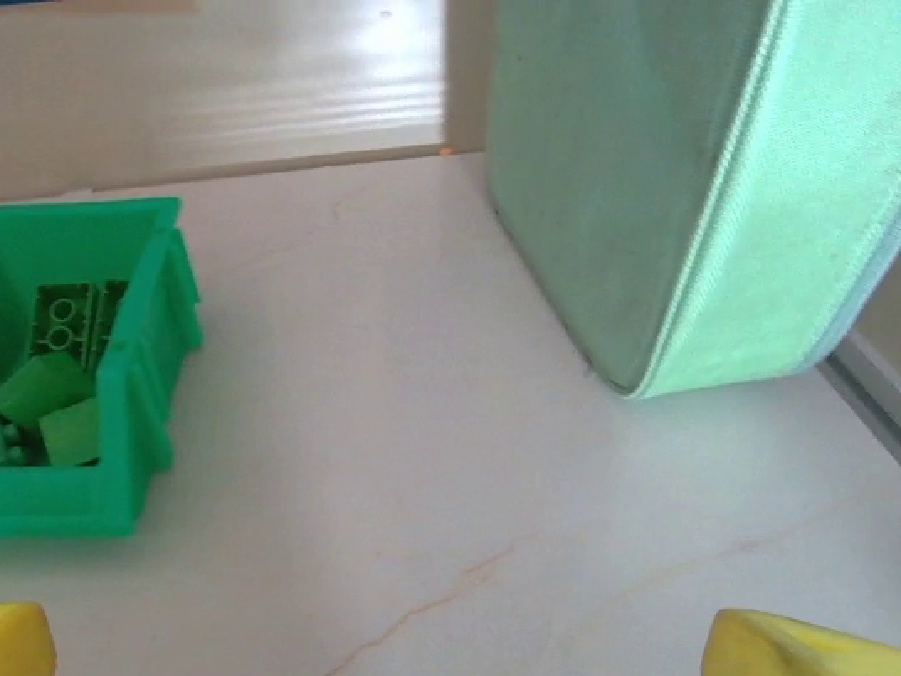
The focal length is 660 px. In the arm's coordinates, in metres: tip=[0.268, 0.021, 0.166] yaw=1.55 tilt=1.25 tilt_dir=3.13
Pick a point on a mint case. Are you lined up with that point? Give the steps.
Mint case: at (642, 185)
Going straight down, the gripper lands: below the image
Offset right in the image ≈ 0.113 m
Offset up in the image ≈ 0.228 m
Image right, in the arm's axes = (cos(yaw), sin(yaw)) = (cos(1.55), sin(1.55)) = (0.021, 1.000)
Image up, in the arm's axes = (-sin(yaw), cos(yaw)) = (-1.000, 0.021)
Move = offset right · image right + offset up · image up = 0.113 · (0.021, 1.000) + 0.228 · (-1.000, 0.021) = (-0.226, 0.118) m
Goal = tip + move = (0.268, 0.021) + (-0.226, 0.118) = (0.042, 0.139) m
Distance to move = √((-0.226)² + 0.118²) = 0.255 m
Lined up (within 0.02 m)? 0.255 ≥ 0.02, so no
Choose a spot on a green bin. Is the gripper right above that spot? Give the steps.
Green bin: at (21, 496)
Going straight down, the gripper lands: below the image
Offset right in the image ≈ -0.149 m
Offset up in the image ≈ 0.117 m
Image right, in the arm's axes = (cos(yaw), sin(yaw)) = (cos(1.55), sin(1.55)) = (0.021, 1.000)
Image up, in the arm's axes = (-sin(yaw), cos(yaw)) = (-1.000, 0.021)
Move = offset right · image right + offset up · image up = -0.149 · (0.021, 1.000) + 0.117 · (-1.000, 0.021) = (-0.120, -0.147) m
Goal = tip + move = (0.268, 0.021) + (-0.120, -0.147) = (0.148, -0.126) m
Distance to move = √((-0.120)² + (-0.147)²) = 0.190 m
Lined up (within 0.02 m)? 0.190 ≥ 0.02, so no
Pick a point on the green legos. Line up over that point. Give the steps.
Green legos: at (46, 396)
Going straight down, the gripper lands: below the image
Offset right in the image ≈ -0.160 m
Offset up in the image ≈ 0.175 m
Image right, in the arm's axes = (cos(yaw), sin(yaw)) = (cos(1.55), sin(1.55)) = (0.021, 1.000)
Image up, in the arm's axes = (-sin(yaw), cos(yaw)) = (-1.000, 0.021)
Move = offset right · image right + offset up · image up = -0.160 · (0.021, 1.000) + 0.175 · (-1.000, 0.021) = (-0.178, -0.156) m
Goal = tip + move = (0.268, 0.021) + (-0.178, -0.156) = (0.090, -0.135) m
Distance to move = √((-0.178)² + (-0.156)²) = 0.237 m
Lined up to begin with (within 0.02 m)? 0.237 ≥ 0.02, so no
